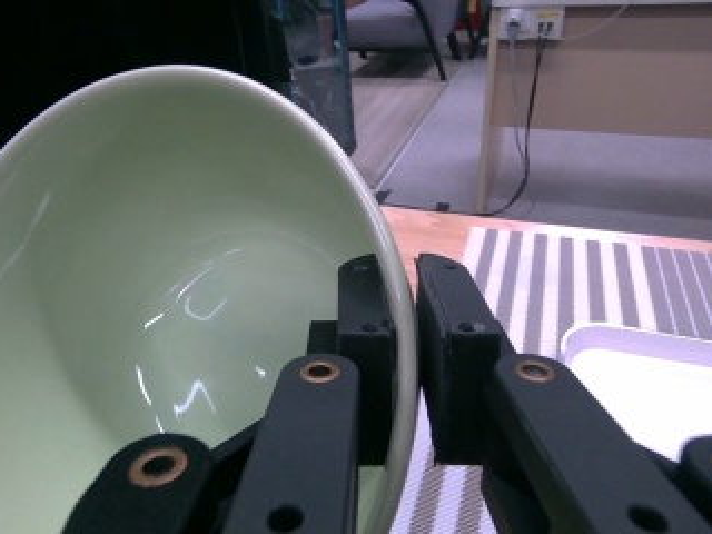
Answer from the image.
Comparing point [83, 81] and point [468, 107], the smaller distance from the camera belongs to point [83, 81].
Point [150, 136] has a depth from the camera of 121 millimeters.
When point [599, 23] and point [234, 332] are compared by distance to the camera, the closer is point [234, 332].
